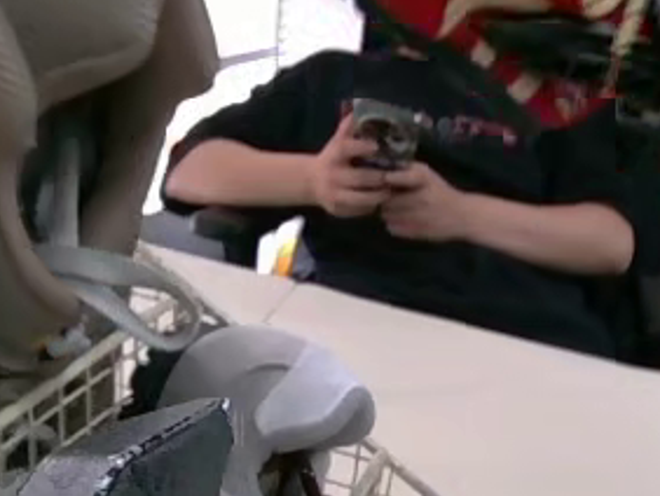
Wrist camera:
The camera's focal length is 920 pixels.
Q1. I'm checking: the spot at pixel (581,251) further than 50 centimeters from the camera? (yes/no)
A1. yes

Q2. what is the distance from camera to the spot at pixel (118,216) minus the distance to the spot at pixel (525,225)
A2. -89.4 centimeters

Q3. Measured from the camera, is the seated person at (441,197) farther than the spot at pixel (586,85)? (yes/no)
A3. yes

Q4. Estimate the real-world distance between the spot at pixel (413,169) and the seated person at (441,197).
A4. 6.8 centimeters

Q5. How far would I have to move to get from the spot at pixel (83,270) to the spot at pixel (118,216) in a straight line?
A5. 2.5 centimeters

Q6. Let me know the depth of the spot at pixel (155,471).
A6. 8.1 centimeters

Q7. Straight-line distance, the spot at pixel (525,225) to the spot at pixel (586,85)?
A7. 77.7 centimeters

